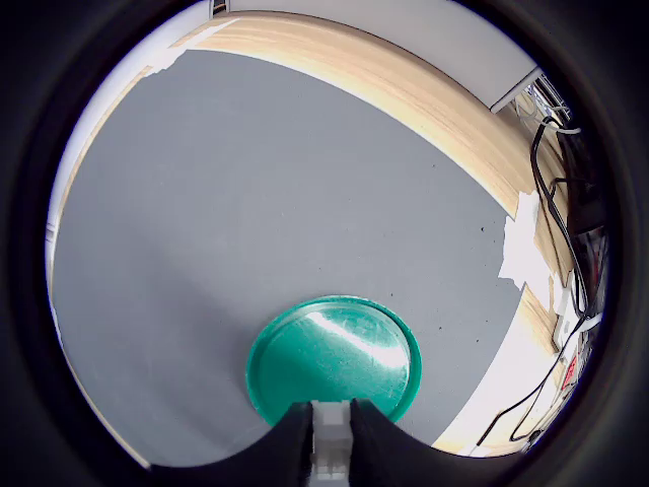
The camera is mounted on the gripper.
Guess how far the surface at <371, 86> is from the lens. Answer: 15.8cm.
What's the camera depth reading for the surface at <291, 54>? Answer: 15.7cm.
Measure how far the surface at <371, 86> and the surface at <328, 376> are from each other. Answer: 17.6cm.
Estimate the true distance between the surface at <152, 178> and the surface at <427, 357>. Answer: 18.9cm.
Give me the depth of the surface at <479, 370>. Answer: 13.8cm.
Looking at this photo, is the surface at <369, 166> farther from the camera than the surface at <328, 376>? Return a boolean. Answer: True
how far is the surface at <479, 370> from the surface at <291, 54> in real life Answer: 25.7cm.
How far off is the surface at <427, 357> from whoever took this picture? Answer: 13.6cm.
